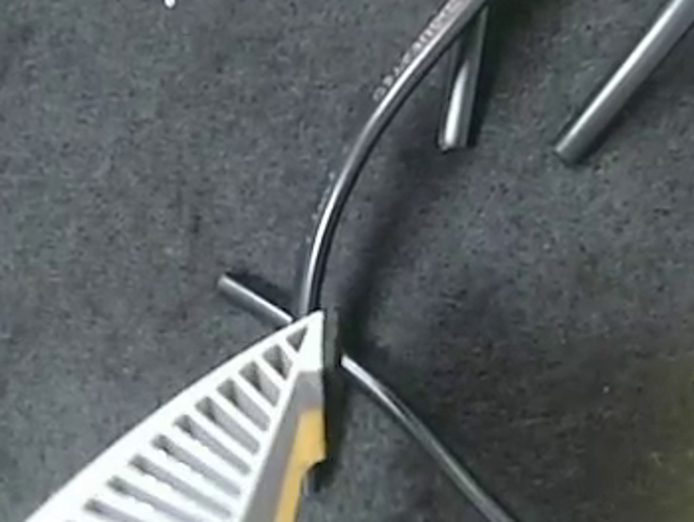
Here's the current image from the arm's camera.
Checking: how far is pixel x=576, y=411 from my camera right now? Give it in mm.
135 millimetres
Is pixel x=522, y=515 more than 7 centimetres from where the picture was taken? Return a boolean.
True
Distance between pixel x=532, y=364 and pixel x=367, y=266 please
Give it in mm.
30 millimetres
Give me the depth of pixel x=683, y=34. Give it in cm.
12.8 centimetres
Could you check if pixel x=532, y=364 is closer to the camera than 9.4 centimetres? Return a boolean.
False
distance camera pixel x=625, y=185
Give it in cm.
13.4 centimetres
